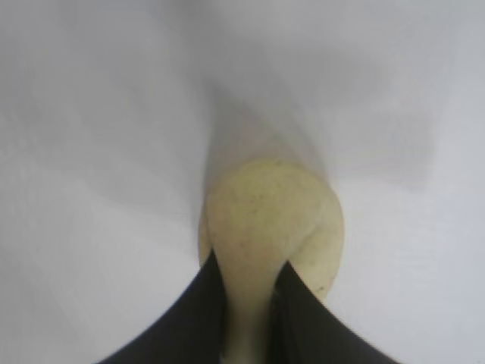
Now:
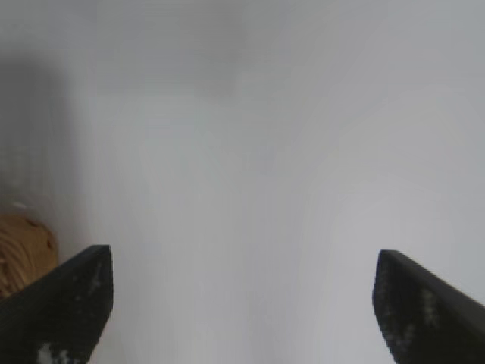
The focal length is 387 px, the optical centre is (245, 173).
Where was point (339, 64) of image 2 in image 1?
out of view
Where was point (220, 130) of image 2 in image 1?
out of view
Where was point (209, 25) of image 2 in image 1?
out of view
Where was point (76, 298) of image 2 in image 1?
on the gripper
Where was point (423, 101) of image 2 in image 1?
out of view
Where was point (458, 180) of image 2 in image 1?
out of view
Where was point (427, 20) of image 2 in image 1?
out of view
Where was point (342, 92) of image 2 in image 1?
out of view
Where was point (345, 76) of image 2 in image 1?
out of view
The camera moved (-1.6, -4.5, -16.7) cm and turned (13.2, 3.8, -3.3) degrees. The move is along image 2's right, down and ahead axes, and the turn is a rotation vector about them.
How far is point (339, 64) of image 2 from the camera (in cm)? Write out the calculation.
In image 1: out of view, so can't triangulate
Depth ≈ 28.3 cm
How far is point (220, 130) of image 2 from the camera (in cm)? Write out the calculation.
In image 1: out of view, so can't triangulate
Depth ≈ 29.8 cm
